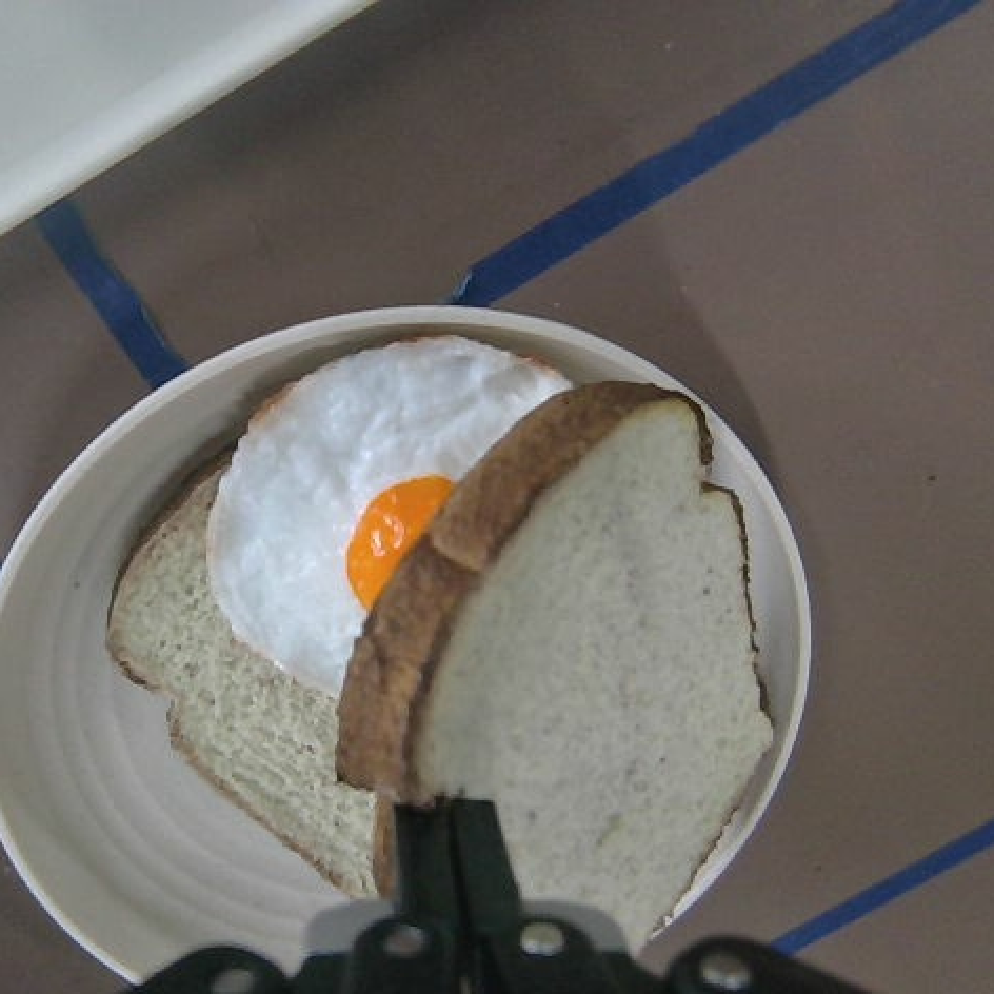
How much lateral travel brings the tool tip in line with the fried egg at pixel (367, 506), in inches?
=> left 0.5 in
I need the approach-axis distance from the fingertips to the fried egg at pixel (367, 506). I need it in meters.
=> approx. 0.054 m
